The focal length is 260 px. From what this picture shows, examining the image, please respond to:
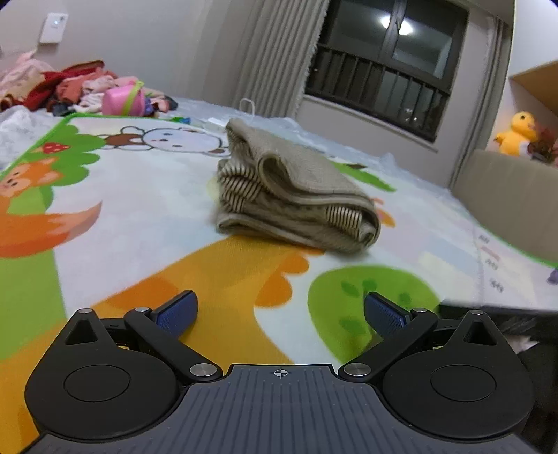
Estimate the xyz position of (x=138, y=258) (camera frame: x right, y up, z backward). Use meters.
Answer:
(-0.100, -0.019, -0.165)

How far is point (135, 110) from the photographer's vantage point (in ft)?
1.61

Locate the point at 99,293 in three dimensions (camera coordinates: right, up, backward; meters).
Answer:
(-0.110, -0.038, -0.129)

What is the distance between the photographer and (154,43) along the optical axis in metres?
1.16

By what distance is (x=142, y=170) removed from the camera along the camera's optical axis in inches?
11.20

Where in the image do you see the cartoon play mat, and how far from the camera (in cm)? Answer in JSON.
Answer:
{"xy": [139, 196], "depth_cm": 22.9}

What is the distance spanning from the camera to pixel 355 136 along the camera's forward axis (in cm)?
206.0

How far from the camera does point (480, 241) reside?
47.6 centimetres

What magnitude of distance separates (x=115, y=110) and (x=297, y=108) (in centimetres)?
188.7

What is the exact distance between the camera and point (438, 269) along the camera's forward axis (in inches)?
11.04

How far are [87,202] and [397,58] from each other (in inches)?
97.09

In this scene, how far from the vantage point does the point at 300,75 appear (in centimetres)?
194.4

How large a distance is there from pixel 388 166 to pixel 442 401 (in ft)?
3.74

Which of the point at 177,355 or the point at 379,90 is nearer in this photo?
the point at 177,355

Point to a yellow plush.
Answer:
(519, 132)

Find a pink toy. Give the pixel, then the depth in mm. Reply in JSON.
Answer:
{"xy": [119, 101], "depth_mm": 460}

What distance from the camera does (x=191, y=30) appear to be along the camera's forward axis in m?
1.35

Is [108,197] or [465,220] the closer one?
[108,197]

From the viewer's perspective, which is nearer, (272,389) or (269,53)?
(272,389)

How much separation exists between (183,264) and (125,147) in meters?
0.29
